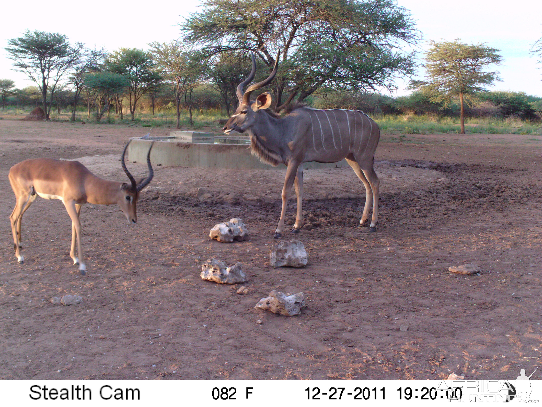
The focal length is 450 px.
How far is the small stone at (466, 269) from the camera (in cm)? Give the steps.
Opposite edges: (448, 269), (480, 269)
Actual size ≈ 33.4 cm
Size in pixels = 480 − 448 = 32 px
Distance = focal length × actual size ÷ size in pixels = 450 × 33.4 ÷ 32 = 469.7 cm
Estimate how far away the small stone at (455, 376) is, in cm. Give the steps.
Opposite edges: (447, 376), (464, 376)
Actual size ≈ 9.9 cm
Size in pixels = 464 − 447 = 17 px
Distance = focal length × actual size ÷ size in pixels = 450 × 9.9 ÷ 17 = 262.1 cm
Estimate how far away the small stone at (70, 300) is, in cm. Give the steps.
Opposite edges: (60, 300), (82, 300)
Actual size ≈ 18.3 cm
Size in pixels = 82 − 60 = 22 px
Distance = focal length × actual size ÷ size in pixels = 450 × 18.3 ÷ 22 = 374.3 cm
